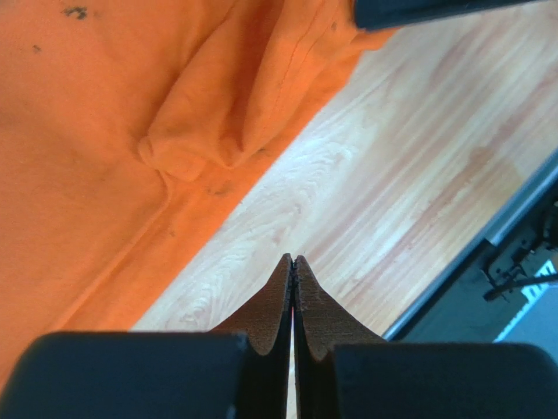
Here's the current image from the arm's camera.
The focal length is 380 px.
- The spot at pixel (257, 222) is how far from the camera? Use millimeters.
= 276
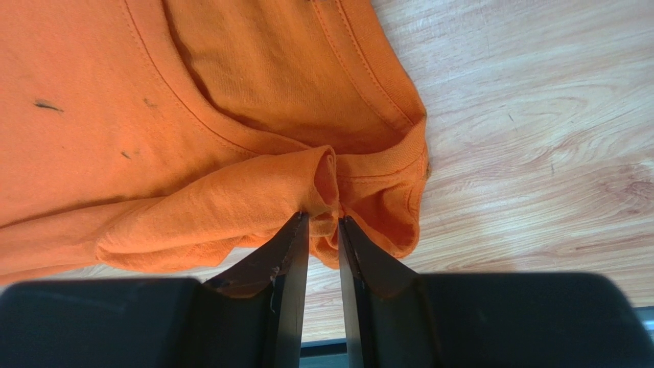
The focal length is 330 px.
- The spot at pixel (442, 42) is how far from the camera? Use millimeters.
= 144
